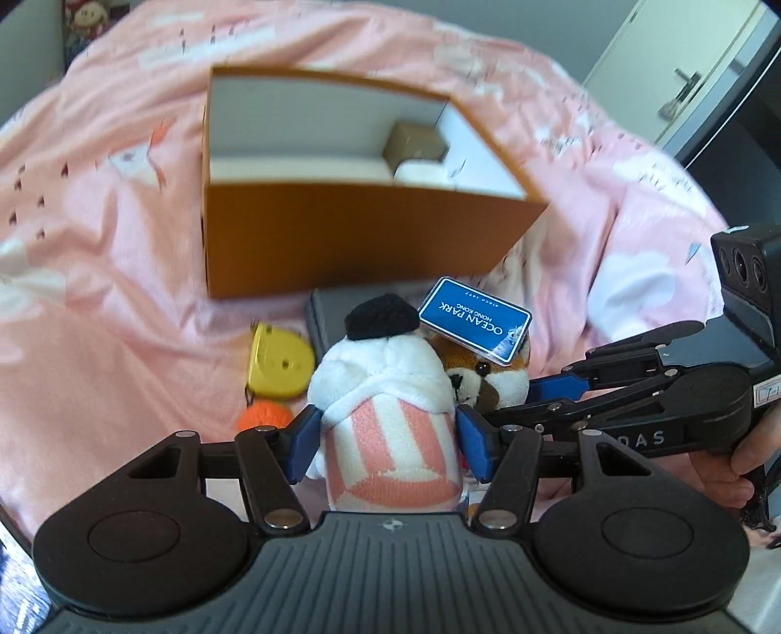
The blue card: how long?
2.5 inches
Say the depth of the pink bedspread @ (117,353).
8.2 inches
